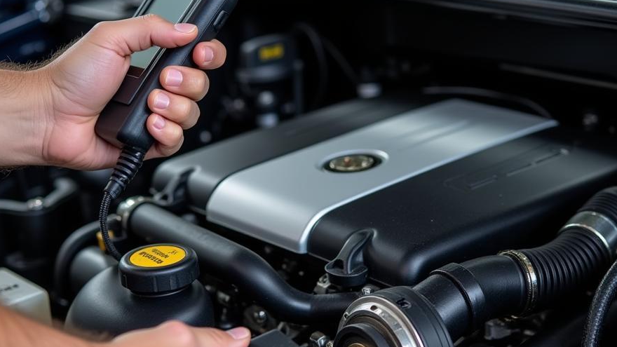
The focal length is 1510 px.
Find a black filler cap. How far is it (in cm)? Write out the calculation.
Location: (158, 268)
Edges: (118, 273), (198, 265)
Span in the image = sqrt((198 - 118)^2 + (273 - 265)^2) = 80 px
Real span ≈ 8.5 cm
Depth = focal length * real span / span in the image = 1510 * 8.5 / 80 = 160.4 cm
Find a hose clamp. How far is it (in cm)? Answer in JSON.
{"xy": [598, 230], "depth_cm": 166.3}
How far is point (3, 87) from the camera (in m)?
1.85
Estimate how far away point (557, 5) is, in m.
1.77
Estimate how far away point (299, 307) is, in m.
1.65
